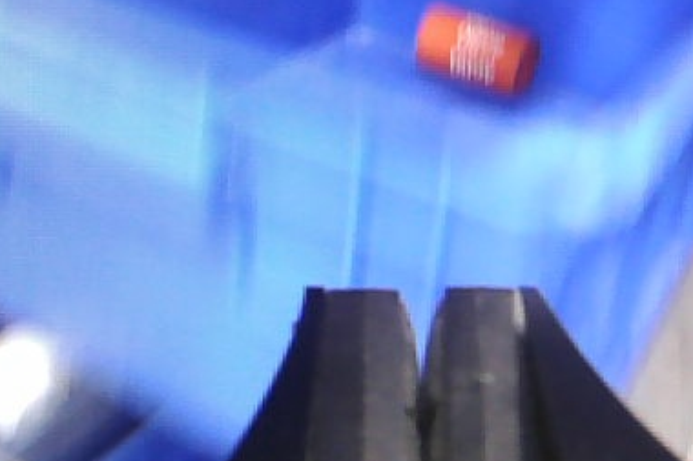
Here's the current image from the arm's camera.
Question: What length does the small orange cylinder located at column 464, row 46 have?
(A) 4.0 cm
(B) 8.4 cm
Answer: B

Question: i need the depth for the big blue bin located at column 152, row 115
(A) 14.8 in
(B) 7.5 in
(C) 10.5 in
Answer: C

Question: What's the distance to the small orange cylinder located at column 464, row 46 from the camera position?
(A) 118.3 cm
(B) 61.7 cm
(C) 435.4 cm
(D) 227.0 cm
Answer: B

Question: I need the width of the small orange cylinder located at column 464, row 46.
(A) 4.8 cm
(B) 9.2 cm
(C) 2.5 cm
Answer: A

